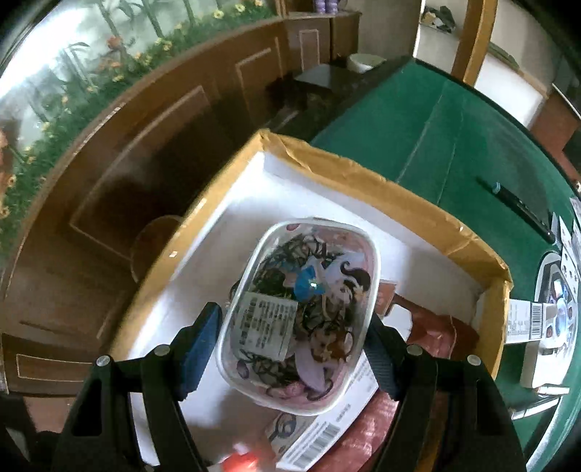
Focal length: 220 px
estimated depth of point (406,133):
8.4 inches.
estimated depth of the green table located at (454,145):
8.0 inches.
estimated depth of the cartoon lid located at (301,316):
3.8 inches.
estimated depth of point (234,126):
35.8 inches.
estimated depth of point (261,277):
4.3 inches.
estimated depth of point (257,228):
6.5 inches.
